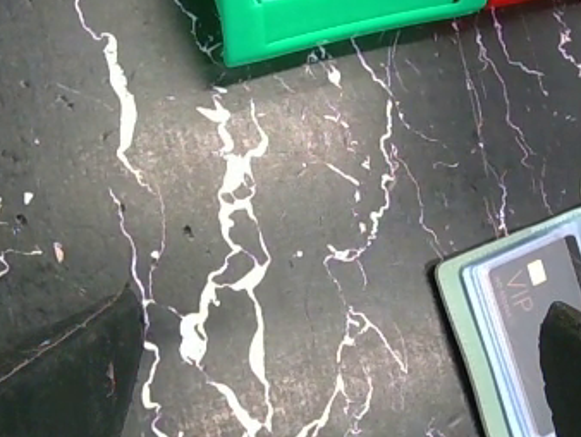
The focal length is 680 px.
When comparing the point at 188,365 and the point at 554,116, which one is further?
the point at 554,116

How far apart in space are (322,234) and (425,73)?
0.093 m

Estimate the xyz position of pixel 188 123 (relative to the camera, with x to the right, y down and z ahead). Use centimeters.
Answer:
(-4.2, -4.0, 28.8)

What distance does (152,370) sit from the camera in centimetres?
27.9

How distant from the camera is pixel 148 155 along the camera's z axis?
0.930 ft

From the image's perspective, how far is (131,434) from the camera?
275 mm

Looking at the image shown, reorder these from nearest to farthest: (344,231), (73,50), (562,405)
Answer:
1. (562,405)
2. (73,50)
3. (344,231)

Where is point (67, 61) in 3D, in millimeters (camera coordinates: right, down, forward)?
(-89, -63, 278)

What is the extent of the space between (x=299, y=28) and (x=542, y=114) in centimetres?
14.2

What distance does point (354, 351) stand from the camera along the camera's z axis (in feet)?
0.988

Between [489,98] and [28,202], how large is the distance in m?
0.213

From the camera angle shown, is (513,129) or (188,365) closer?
(188,365)

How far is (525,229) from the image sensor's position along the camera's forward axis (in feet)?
1.063

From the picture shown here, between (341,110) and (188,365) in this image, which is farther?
(341,110)

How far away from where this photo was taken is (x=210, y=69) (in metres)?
0.292

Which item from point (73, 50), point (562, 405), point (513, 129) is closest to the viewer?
point (562, 405)

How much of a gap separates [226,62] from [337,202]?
7.9 cm

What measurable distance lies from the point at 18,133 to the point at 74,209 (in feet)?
0.118

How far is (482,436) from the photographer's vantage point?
315mm

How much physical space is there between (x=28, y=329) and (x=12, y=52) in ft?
0.355

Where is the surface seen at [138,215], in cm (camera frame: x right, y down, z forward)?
(-6.2, -0.1, 28.1)

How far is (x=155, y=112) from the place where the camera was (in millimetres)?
285

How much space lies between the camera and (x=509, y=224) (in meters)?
0.325
